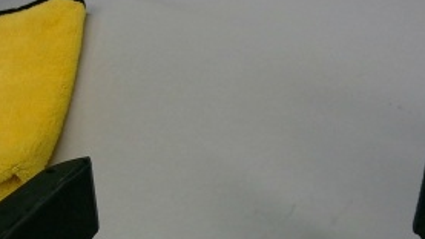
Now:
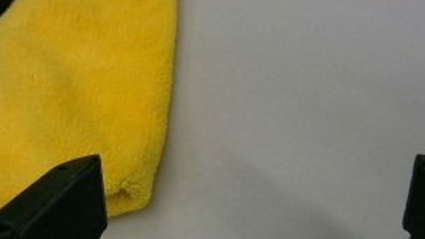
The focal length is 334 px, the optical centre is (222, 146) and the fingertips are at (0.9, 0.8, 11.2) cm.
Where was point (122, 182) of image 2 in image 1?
[12, 167]
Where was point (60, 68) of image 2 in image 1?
out of view
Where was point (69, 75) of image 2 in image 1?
out of view
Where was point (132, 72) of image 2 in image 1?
[39, 84]
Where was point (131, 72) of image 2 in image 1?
[38, 85]
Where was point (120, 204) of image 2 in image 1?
[11, 189]
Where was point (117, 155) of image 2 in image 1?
[11, 146]
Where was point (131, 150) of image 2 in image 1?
[25, 143]
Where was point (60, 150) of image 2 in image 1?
out of view
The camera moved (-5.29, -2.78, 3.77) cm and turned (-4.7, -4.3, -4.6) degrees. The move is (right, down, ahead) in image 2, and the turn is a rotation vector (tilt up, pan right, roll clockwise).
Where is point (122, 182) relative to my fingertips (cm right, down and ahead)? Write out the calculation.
Same point in image 1: (12, 167)
Lens distortion: small
Without the rotation = (12, 167) rotated by (4.7, 4.3, 4.6) degrees = (46, 124)
Parallax in x = 46 - 122 = -76 px
Pixels from centre = 46 - 222 = -176 px
Depth = (focal length × move right - pixels from centre × move ahead) / parallax = (334 × (-5.29) - (-176) × 3.77) / (-76) = (-1766.86 - (-663.52)) / (-76) = -1103.34 / (-76) = 14.5 cm
Right of the camera = (x - centre x) × depth / focal length = (122 - 222) × 14.5 / 334 = -4.3 cm
Down from the camera = (y - centre y) × depth / focal length = (182 - 146) × 14.5 / 334 = 1.6 cm
From the fingertips = (right, down, depth) - fingertips = (-4.3, 1.6, 14.5) - (0.9, 0.8, 11.2) = (-5.2, 0.8, 3.3) cm
Between the fingers? no
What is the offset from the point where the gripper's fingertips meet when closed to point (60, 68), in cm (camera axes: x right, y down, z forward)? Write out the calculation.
Same point in image 1: out of view, so can't triangulate
Depth by eye ≈ 20.5 cm
Right of the camera = (x - centre x) × depth / focal length = (60 - 222) × 20.5 / 334 = -9.9 cm
Down from the camera = (y - centre y) × depth / focal length = (68 - 146) × 20.5 / 334 = -4.8 cm
From the fingertips = (right, down, depth) - fingertips = (-9.9, -4.8, 20.5) - (0.9, 0.8, 11.2) = (-10.8, -5.6, 9.3) cm
Between the fingers? no
